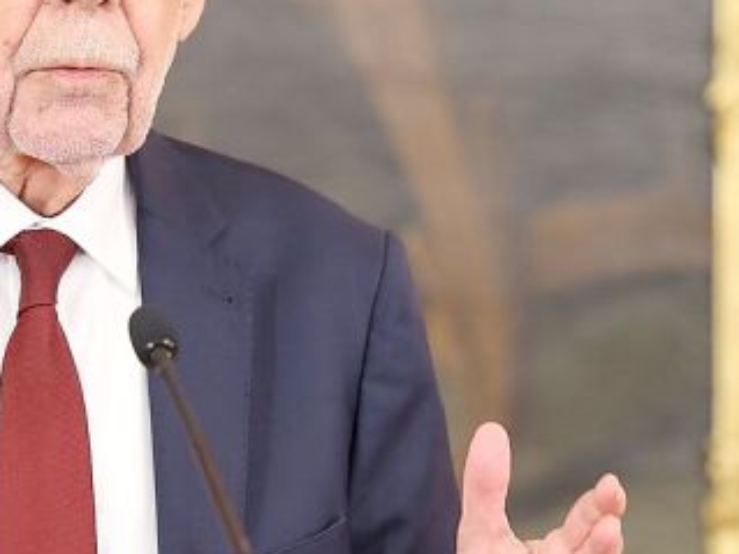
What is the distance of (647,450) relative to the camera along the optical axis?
230 inches

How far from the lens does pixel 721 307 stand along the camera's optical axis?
5.83 metres

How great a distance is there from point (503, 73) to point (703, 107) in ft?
0.76

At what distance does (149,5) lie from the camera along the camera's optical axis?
161 inches

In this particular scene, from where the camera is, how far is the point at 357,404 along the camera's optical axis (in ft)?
14.1

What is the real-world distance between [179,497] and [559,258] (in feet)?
6.17

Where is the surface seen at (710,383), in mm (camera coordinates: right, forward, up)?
(385, 5842, -121)

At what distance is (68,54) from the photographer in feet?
13.2

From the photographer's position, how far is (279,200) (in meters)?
4.48

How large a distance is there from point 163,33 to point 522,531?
1.81 m

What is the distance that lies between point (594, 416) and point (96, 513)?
195 cm

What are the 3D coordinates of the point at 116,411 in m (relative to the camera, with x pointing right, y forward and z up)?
(-0.20, 4.07, -0.11)

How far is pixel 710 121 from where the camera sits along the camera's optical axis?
19.2 ft

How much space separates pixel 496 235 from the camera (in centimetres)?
582

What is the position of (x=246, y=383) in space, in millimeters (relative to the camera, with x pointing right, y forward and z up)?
(-99, 4152, -86)

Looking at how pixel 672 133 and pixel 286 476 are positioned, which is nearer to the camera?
pixel 286 476

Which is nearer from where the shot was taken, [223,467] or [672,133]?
[223,467]

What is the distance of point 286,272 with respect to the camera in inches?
171

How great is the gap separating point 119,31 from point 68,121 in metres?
0.10

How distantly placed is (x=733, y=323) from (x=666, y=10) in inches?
14.4
